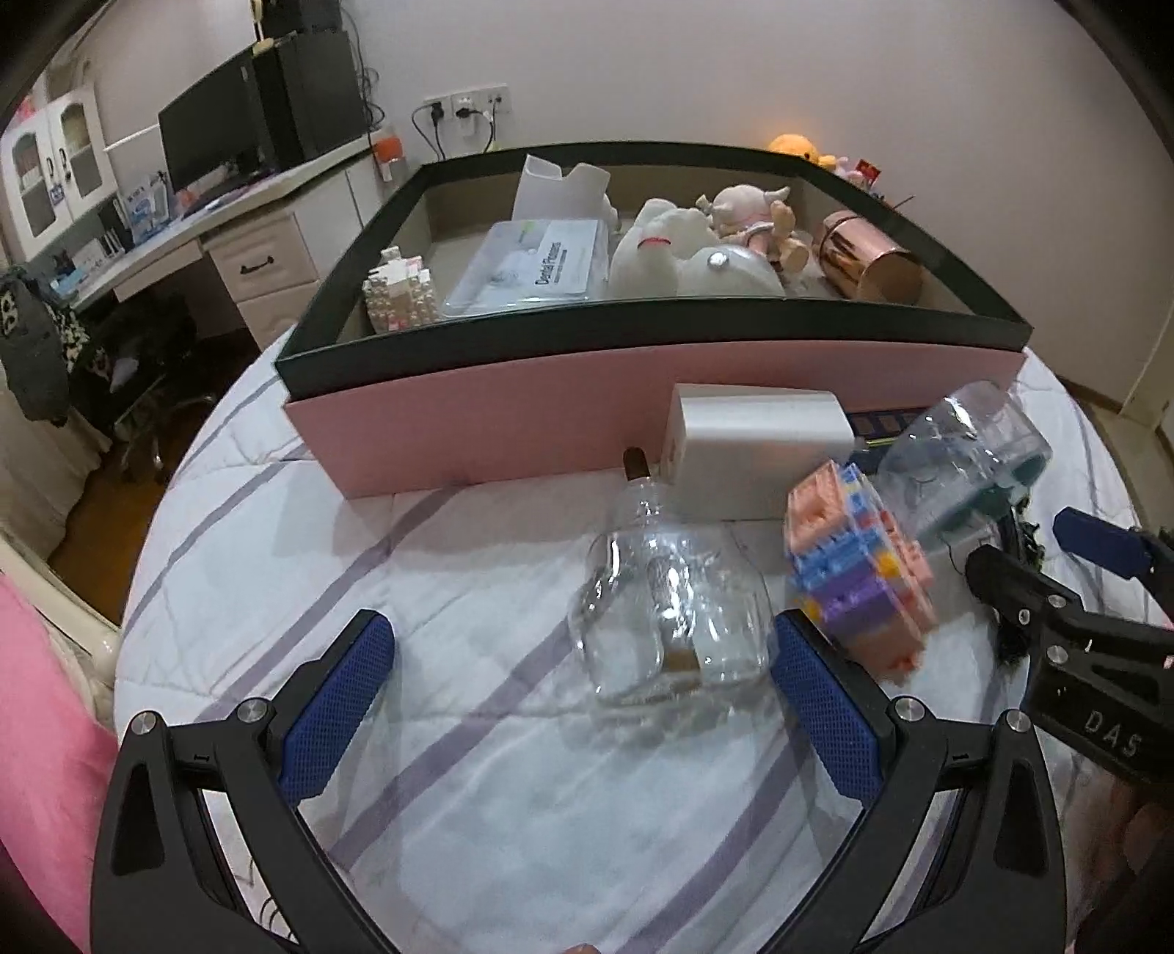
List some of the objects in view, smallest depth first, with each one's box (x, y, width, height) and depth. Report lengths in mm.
colorful toy block: [785, 462, 152, 216], 77 mm
clear glass bottle: [568, 452, 204, 252], 105 mm
white plastic box: [660, 385, 196, 136], 109 mm
copper metal cylinder: [816, 210, 106, 95], 170 mm
orange plush toy: [768, 134, 69, 37], 782 mm

